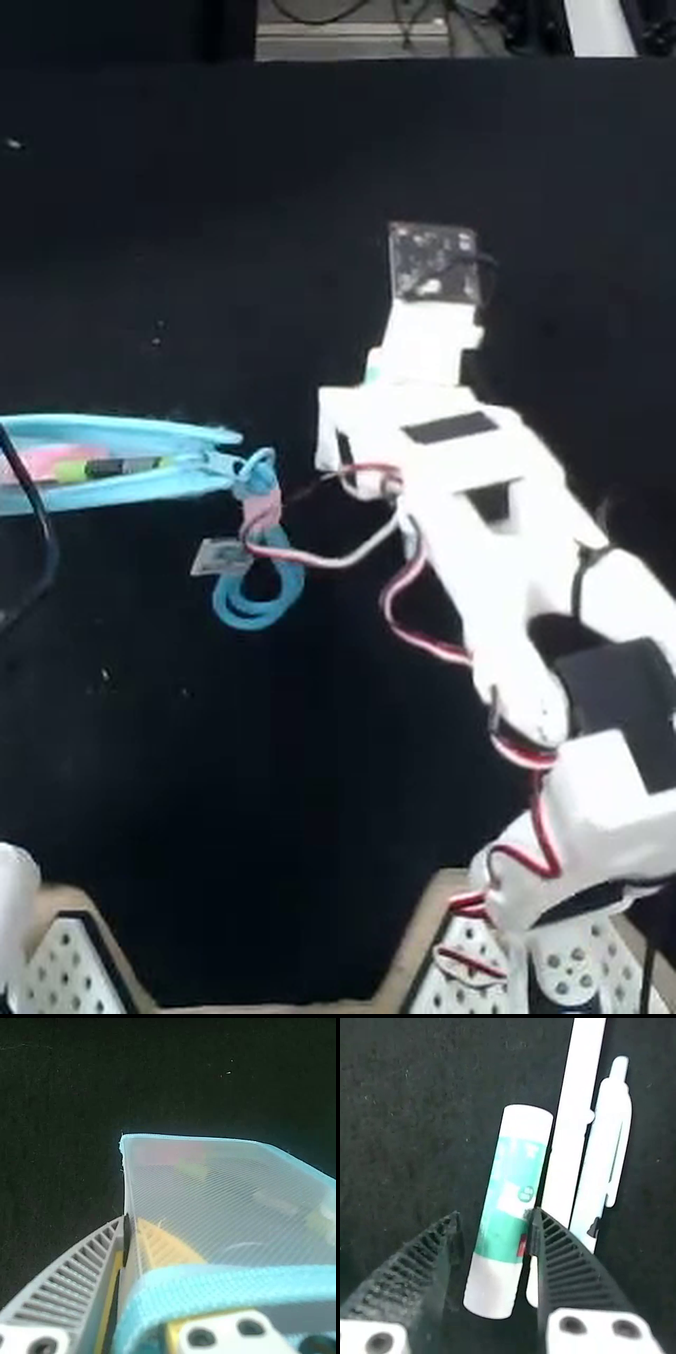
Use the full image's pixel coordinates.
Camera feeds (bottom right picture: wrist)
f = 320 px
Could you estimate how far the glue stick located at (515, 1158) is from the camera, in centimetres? 12.8 cm
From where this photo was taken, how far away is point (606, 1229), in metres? 0.136 m
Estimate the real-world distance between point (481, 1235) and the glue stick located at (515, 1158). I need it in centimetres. 3.5 cm
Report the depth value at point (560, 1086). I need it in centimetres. 14.0 cm
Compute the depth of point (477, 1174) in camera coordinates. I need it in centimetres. 14.1 cm
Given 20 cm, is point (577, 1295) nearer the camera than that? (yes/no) yes
